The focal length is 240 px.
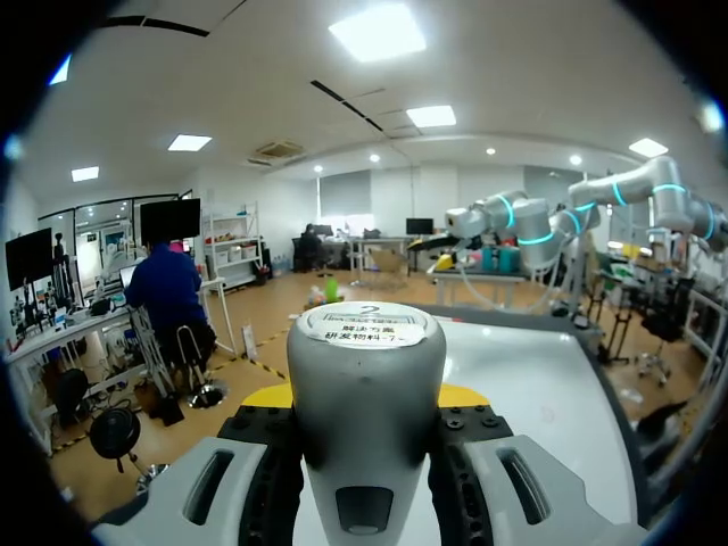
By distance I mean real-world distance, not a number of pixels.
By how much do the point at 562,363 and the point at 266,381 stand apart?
5.972ft

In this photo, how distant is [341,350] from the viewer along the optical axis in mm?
65

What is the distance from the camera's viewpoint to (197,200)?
1.664 m

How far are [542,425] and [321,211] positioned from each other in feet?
20.124

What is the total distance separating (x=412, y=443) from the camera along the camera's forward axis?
70 mm

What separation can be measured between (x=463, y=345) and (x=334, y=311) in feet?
1.898

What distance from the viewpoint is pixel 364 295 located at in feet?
12.357

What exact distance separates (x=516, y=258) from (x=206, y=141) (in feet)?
13.439

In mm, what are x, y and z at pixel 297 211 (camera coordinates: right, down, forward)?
(-1782, -1736, 5558)

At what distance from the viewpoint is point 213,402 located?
1.273m

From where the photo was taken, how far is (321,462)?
0.071 metres

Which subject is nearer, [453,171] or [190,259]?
[190,259]

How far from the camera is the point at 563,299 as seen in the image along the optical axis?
1762 mm

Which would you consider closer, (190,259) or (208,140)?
(190,259)

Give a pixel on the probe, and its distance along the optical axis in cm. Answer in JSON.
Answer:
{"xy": [364, 387], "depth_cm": 6.3}

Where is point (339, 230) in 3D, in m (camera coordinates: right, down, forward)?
(-0.742, -1.249, 5.748)

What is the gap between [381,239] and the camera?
4968mm

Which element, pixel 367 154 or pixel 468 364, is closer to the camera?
pixel 468 364
